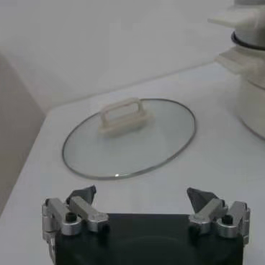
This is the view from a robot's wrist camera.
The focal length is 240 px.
depth at the cover at (x=129, y=141)	46.5 centimetres.
the cover at (x=129, y=141) major axis length	27.7 centimetres.
